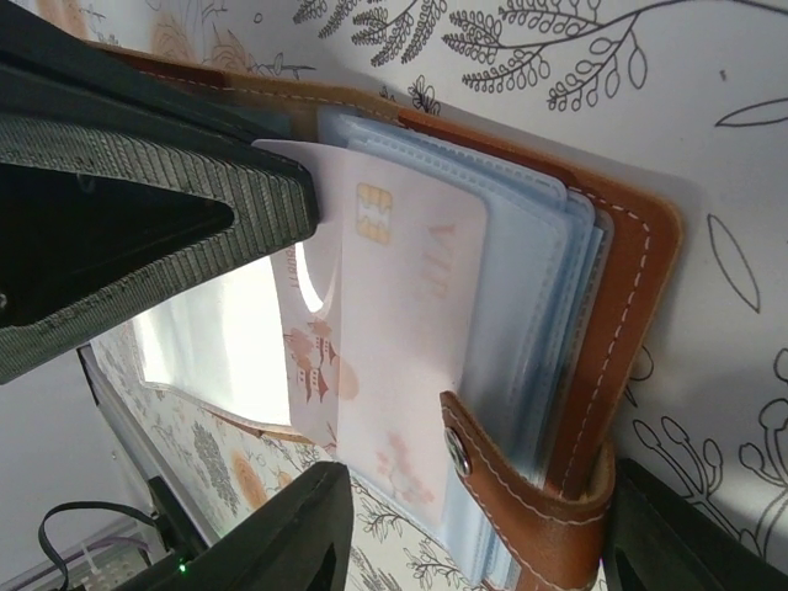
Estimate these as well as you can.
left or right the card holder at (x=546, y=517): right
